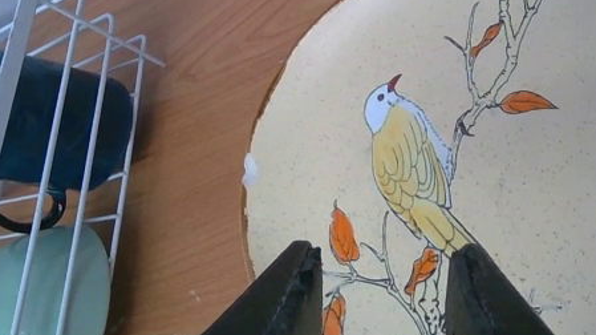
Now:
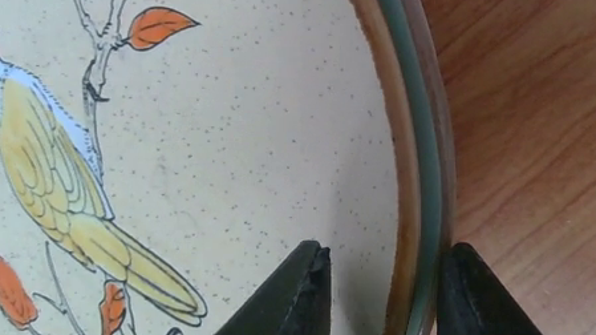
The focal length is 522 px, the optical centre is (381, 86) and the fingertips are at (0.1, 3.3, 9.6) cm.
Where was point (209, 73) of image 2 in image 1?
[555, 138]
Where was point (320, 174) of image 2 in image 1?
out of view
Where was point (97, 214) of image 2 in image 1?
[438, 202]
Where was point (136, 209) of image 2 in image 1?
[470, 206]
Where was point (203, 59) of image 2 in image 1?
[554, 128]
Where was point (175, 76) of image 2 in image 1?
[529, 133]
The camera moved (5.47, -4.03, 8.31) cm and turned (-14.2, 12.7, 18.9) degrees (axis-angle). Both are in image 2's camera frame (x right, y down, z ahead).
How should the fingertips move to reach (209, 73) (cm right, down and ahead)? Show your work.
Match in image 1: (555, 138)
Lens distortion: small
With the camera's turn undone = (555, 138) rotated by (14.2, -12.7, -18.9) degrees = (423, -29)
Parallax in x = 423 - 209 = 214 px
Pixels from centre = 423 - 381 = 42 px
Depth = (focal length · move right - pixels from centre · move ahead) / parallax = (522 · 5.47 - 42 · 8.31) / 214 = (2855.34 - 349.02) / 214 = 2506.32 / 214 = 11.7 cm
Right of the camera = (x - centre x) · depth / focal length = (209 - 381) · 11.7 / 522 = -3.9 cm
Down from the camera = (y - centre y) · depth / focal length = (73 - 86) · 11.7 / 522 = -0.3 cm
Offset = (right, down, depth) - fingertips = (-3.9, -0.3, 11.7) - (0.1, 3.3, 9.6) = (-4.0, -3.6, 2.1) cm
Is that point where the fingertips would close? no
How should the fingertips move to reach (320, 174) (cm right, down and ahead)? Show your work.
Match in image 1: out of view, so can't triangulate
Depth ≈ 10.5 cm
Right of the camera = (x - centre x) · depth / focal length = (320 - 381) · 10.5 / 522 = -1.2 cm
Down from the camera = (y - centre y) · depth / focal length = (174 - 86) · 10.5 / 522 = 1.8 cm
Offset = (right, down, depth) - fingertips = (-1.2, 1.8, 10.5) - (0.1, 3.3, 9.6) = (-1.3, -1.5, 0.9) cm
Is that point where the fingertips would close? maybe
